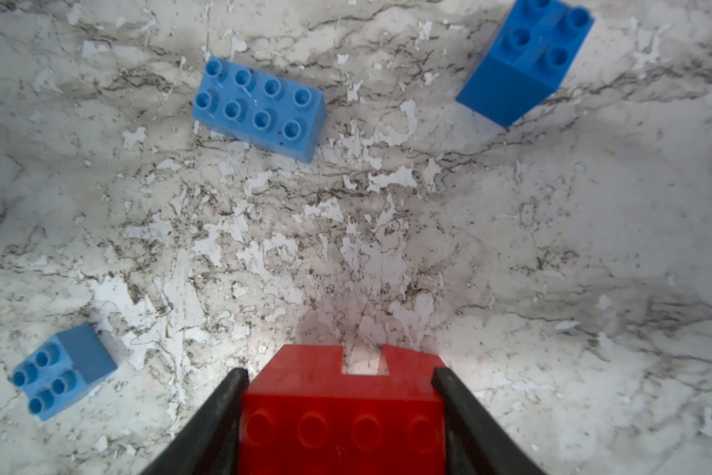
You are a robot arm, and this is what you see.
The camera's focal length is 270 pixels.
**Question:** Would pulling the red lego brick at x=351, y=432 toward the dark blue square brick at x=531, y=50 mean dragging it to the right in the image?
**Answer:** Yes

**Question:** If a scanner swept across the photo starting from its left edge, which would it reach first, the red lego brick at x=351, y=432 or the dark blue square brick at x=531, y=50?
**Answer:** The red lego brick

